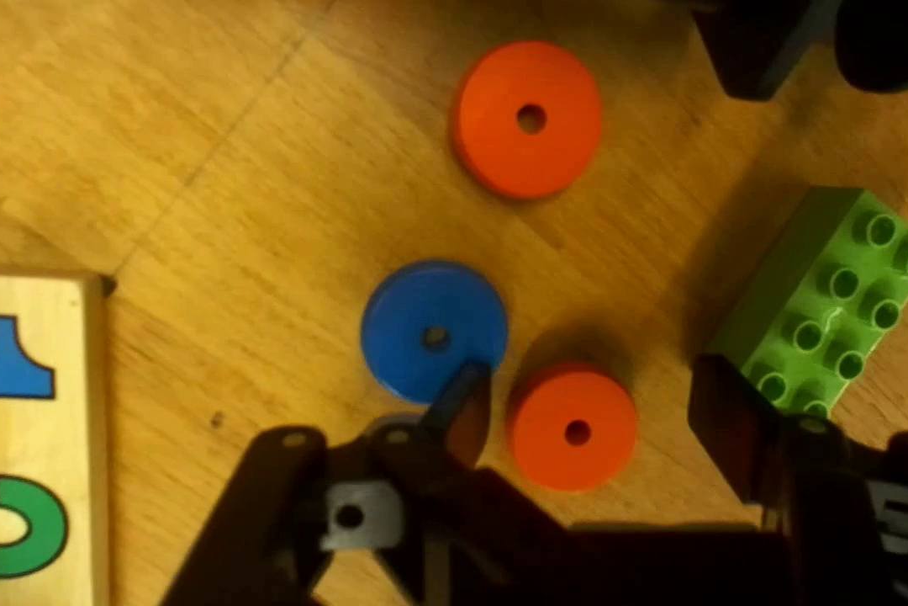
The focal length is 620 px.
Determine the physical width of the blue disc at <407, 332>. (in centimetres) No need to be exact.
To fit around the blue disc at <407, 332>, the fingers should spread 4 centimetres.

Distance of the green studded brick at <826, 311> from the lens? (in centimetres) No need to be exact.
The distance between the lens and the green studded brick at <826, 311> is 15 centimetres.

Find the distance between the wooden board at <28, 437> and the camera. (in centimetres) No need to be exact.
The camera sees the wooden board at <28, 437> at a depth of 14 centimetres.

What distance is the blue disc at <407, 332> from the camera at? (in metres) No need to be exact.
The blue disc at <407, 332> has a depth from the camera of 0.15 metres.

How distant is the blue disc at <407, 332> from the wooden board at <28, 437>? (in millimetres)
Measured in 3D, the distance from the wooden board at <28, 437> to the blue disc at <407, 332> is 88 millimetres.

